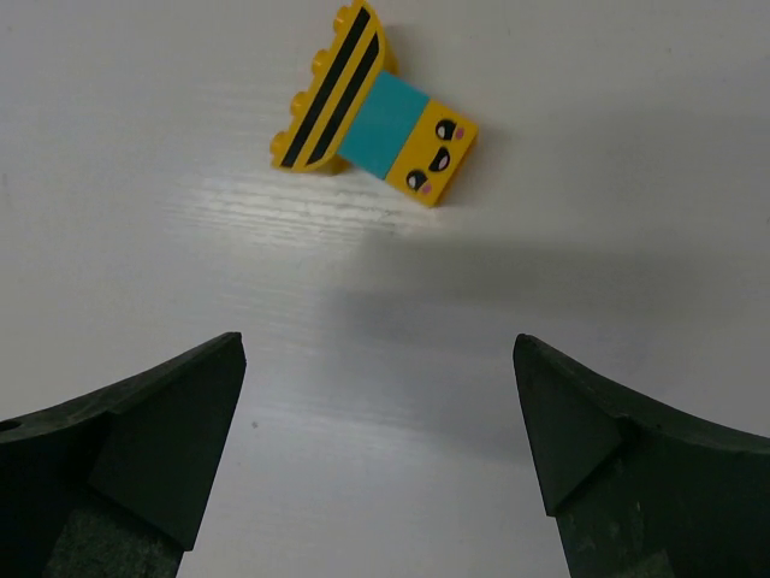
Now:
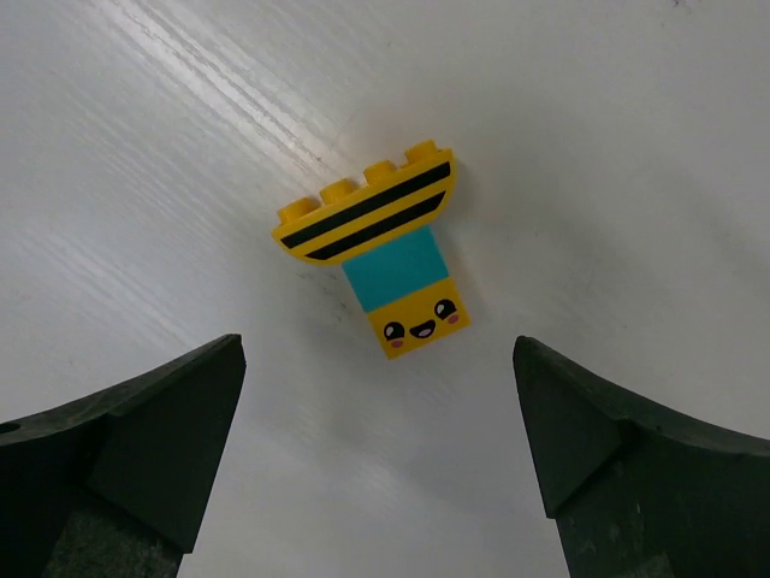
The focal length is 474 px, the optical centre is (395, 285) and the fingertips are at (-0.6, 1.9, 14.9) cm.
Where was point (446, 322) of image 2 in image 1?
[455, 139]
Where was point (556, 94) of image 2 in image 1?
out of view
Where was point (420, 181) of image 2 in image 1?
[352, 39]
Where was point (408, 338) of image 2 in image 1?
[432, 178]
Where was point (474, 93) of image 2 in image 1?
out of view
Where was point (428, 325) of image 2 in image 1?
[443, 153]
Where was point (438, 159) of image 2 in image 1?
[354, 11]
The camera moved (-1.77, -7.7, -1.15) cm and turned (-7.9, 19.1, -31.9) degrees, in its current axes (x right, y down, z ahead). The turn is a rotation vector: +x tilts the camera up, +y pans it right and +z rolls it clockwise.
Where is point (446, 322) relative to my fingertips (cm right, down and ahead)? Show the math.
Match in image 1: (455, 139)
Lens distortion: small
Without the rotation = (455, 139) rotated by (7.9, -19.1, 31.9) degrees = (392, 83)
Disparity in y = 83 - 322 = -239 px
Pixels from centre = 83 - 285 = -202 px
Depth = (focal length * move down - pixels from centre * move ahead) / disparity = (474 * (-7.7) - (-202) * (-1.15)) / (-239) = (-3649.8 - 232.3) / (-239) = -3882.1 / (-239) = 16.2 cm
Right of the camera = (x - centre x) * depth / focal length = (446 - 395) * 16.2 / 474 = 1.7 cm
Down from the camera = (y - centre y) * depth / focal length = (322 - 285) * 16.2 / 474 = 1.3 cm
Offset = (right, down, depth) - fingertips = (1.7, 1.3, 16.2) - (-0.6, 1.9, 14.9) = (2.3, -0.6, 1.3) cm
Would the fingertips close on that exact spot? maybe
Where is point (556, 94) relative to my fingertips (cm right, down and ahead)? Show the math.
Match in image 1: out of view, so can't triangulate
Depth ~ 17.4 cm
Right of the camera = (x - centre x) * depth / focal length = (556 - 395) * 17.4 / 474 = 5.9 cm
Down from the camera = (y - centre y) * depth / focal length = (94 - 285) * 17.4 / 474 = -7.0 cm
Offset = (right, down, depth) - fingertips = (5.9, -7.0, 17.4) - (-0.6, 1.9, 14.9) = (6.5, -8.9, 2.5) cm
Would the fingertips close on that exact spot? no
